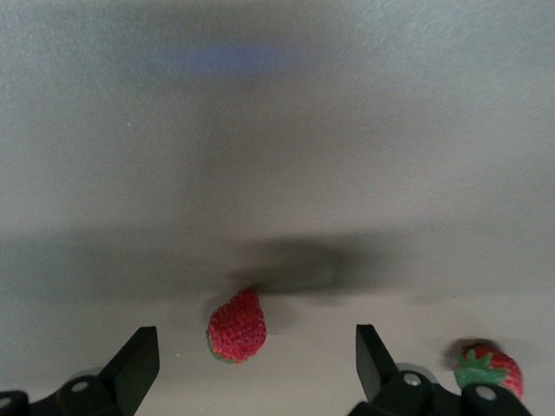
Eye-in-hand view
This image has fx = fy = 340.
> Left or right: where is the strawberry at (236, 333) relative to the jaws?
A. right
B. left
B.
